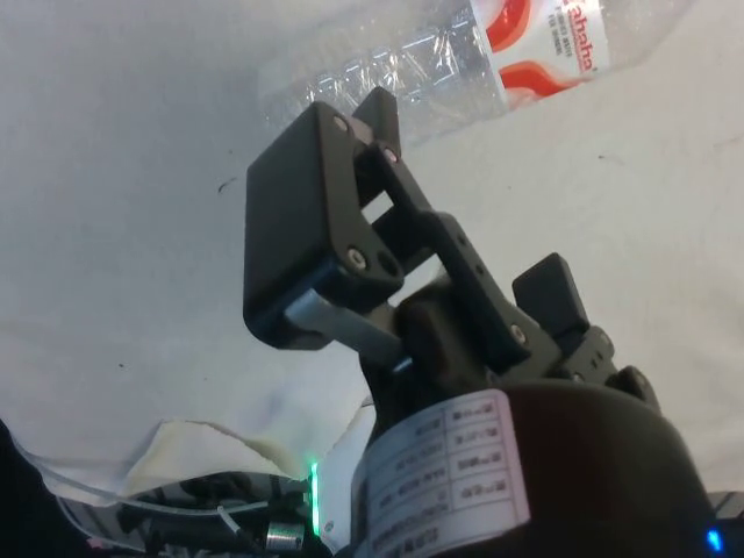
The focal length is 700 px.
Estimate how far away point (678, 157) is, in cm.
42.8
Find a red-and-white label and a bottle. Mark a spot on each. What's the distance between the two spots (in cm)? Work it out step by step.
Red-and-white label: pixel (546, 45), depth ≈ 30.0 cm
Bottle: pixel (460, 63), depth ≈ 31.0 cm
Difference in the image plane ≈ 3.5 cm
Depth difference = 31.0 − 30.0 = 1.0 cm
Straight-line distance = √(difference in the image plane² + depth difference²) = √(3.5² + 1.0²) = 3.6 cm
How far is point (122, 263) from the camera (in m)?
0.473
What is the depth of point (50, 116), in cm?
38.4
